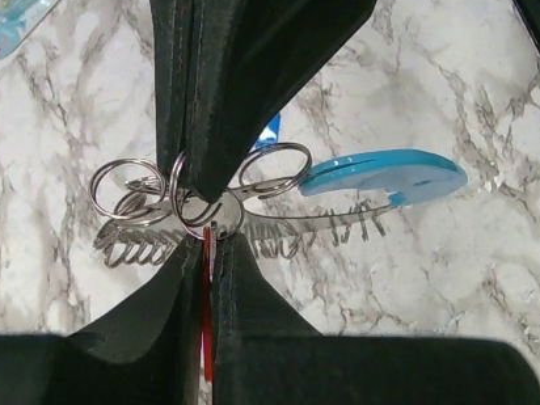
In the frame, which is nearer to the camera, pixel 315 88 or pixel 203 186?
pixel 203 186

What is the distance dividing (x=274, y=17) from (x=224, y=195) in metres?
0.055

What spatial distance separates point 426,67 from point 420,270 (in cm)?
18.8

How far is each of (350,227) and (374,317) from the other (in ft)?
0.263

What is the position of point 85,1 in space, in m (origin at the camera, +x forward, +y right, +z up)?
(0.592, -0.220, 0.240)

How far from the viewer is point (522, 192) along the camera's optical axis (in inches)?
17.45

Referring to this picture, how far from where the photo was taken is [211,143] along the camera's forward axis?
0.127 meters

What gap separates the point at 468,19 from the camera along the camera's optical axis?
0.484 m

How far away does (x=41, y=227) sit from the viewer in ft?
1.776

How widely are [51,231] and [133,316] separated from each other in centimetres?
49.9

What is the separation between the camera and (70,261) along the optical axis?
1.723 ft

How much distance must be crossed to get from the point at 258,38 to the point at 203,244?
2.13 inches

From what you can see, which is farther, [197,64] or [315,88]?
[315,88]

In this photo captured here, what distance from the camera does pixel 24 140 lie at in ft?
1.873

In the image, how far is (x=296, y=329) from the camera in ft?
0.266

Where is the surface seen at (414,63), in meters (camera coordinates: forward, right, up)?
(0.487, 0.136, 0.131)

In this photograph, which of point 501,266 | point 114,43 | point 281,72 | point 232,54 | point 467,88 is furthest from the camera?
point 114,43

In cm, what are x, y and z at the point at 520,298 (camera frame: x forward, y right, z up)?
(42.7, 20.2, -7.7)

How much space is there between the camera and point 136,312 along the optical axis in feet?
0.288

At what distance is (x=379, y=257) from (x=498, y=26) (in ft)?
0.786

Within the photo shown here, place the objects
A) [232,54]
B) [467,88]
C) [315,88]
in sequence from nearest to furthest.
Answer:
[232,54], [467,88], [315,88]

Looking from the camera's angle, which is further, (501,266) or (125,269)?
(125,269)

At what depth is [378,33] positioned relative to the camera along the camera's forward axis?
501mm
